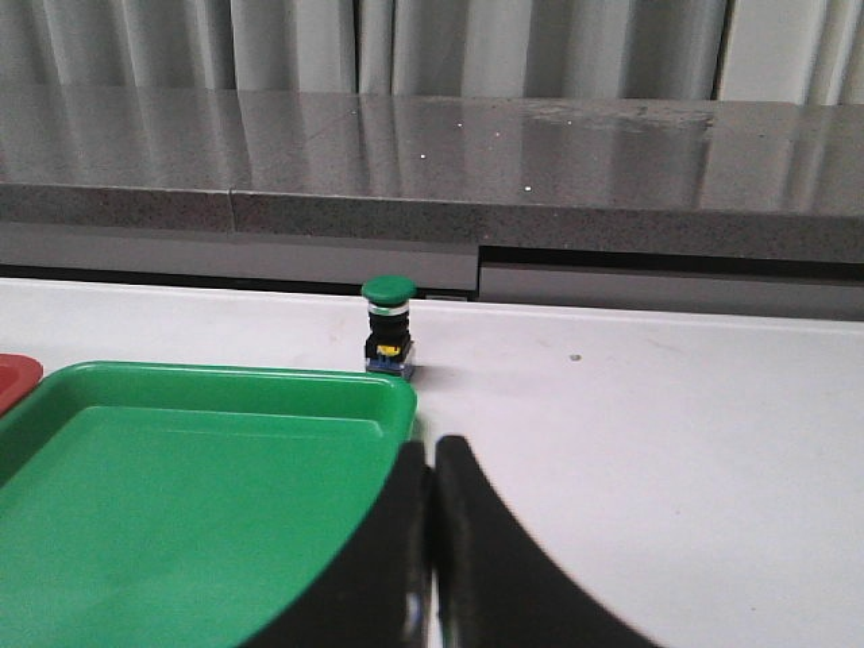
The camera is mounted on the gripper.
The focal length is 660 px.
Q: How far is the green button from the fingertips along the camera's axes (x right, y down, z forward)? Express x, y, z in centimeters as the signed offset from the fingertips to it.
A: (-3.2, -4.6, 33.8)
